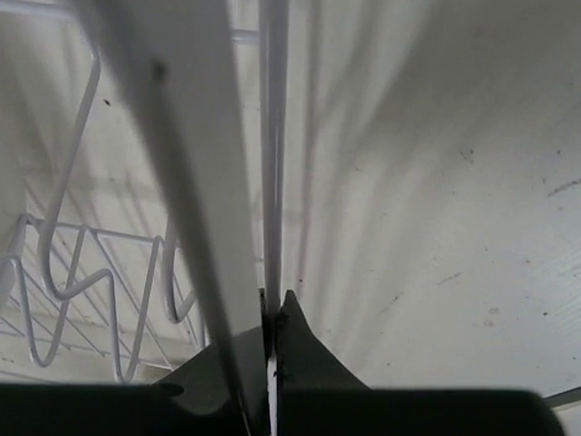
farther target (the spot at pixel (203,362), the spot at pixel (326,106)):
spot at pixel (326,106)
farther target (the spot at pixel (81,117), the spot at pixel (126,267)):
spot at pixel (126,267)
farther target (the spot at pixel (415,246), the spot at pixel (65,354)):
spot at pixel (65,354)
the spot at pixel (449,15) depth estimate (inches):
5.3
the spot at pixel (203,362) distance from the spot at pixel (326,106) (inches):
4.2
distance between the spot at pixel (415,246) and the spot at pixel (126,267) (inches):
6.8
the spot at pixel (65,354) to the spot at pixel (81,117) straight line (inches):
12.4
